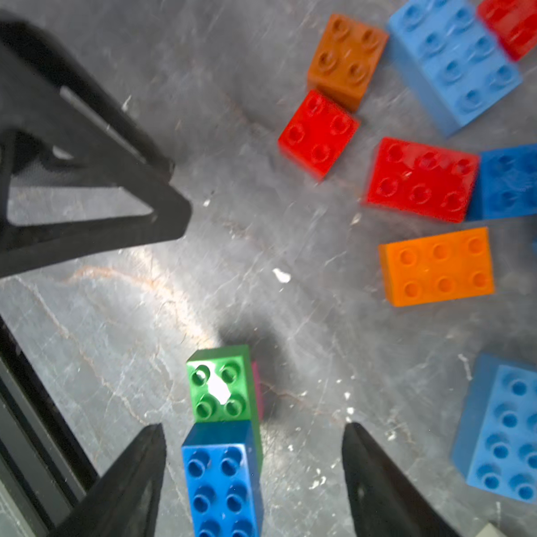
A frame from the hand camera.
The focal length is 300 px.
Does the hand's line of travel pass the green brick at pixel (217, 368) at a distance of 10 mm or less? (yes/no) No.
Vertical offset of the orange brick at pixel (435, 269) w.r.t. gripper axis, gripper frame. Use a full sentence. Viewed through the wrist-mounted camera, the orange brick at pixel (435, 269) is displaced vertically from the gripper's boresight by 17 mm up.
Along the direction of approach, how far does the green brick at pixel (217, 368) lie ahead of the tips? Use a full sentence. Counting only the direction the gripper points, the green brick at pixel (217, 368) is ahead of the jaw tips by 54 mm.
